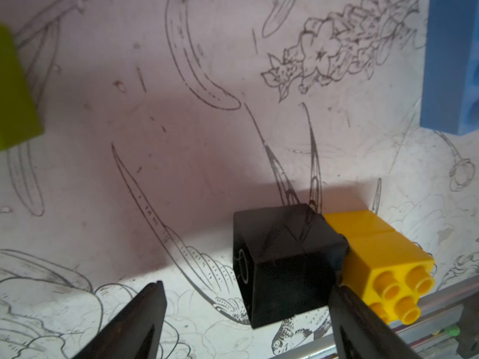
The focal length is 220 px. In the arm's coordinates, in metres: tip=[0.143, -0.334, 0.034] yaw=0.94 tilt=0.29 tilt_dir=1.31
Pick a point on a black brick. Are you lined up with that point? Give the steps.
Black brick: at (281, 265)
Going straight down, the gripper lands at: (249, 298)
Offset right in the image ≈ 0.010 m
Offset up in the image ≈ 0.021 m
Image right, in the arm's axes = (cos(yaw), sin(yaw)) = (cos(0.94), sin(0.94)) = (0.590, 0.808)
Image up, in the arm's axes = (-sin(yaw), cos(yaw)) = (-0.808, 0.590)
Move = offset right × image right + offset up × image up = 0.010 × (0.590, 0.808) + 0.021 × (-0.808, 0.590) = (-0.011, 0.020) m
Goal = tip + move = (0.143, -0.334) + (-0.011, 0.020) = (0.132, -0.314) m
Distance to move = √((-0.011)² + 0.020²) = 0.023 m
Lined up (within 0.02 m)? 0.023 ≥ 0.02, so no
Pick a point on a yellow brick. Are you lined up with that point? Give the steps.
Yellow brick: at (386, 262)
Going straight down, the gripper lands at: (249, 298)
Offset right in the image ≈ 0.053 m
Offset up in the image ≈ 0.015 m
Image right, in the arm's axes = (cos(yaw), sin(yaw)) = (cos(0.94), sin(0.94)) = (0.590, 0.808)
Image up, in the arm's axes = (-sin(yaw), cos(yaw)) = (-0.808, 0.590)
Move = offset right × image right + offset up × image up = 0.053 × (0.590, 0.808) + 0.015 × (-0.808, 0.590) = (0.019, 0.052) m
Goal = tip + move = (0.143, -0.334) + (0.019, 0.052) = (0.162, -0.282) m
Distance to move = √(0.019² + 0.052²) = 0.055 m
Lined up (within 0.02 m)? 0.055 ≥ 0.02, so no
